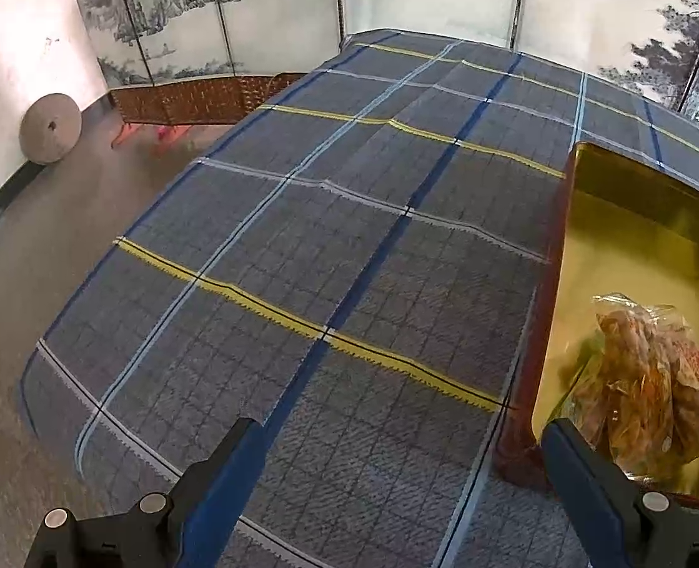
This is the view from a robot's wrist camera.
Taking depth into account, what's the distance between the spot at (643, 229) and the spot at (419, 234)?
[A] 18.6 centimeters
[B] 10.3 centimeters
[A] 18.6 centimeters
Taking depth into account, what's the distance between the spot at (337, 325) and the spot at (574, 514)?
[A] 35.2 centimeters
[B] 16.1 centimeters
[B] 16.1 centimeters
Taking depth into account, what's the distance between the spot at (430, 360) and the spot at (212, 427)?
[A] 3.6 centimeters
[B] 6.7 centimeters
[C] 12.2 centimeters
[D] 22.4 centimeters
[C] 12.2 centimeters
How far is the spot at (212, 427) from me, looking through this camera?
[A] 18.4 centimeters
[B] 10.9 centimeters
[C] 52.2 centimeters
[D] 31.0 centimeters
[A] 18.4 centimeters
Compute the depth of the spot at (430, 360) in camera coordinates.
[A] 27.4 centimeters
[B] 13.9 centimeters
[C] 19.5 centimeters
[C] 19.5 centimeters
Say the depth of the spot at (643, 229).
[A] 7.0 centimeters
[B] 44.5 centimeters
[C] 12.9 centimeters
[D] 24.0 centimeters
[D] 24.0 centimeters
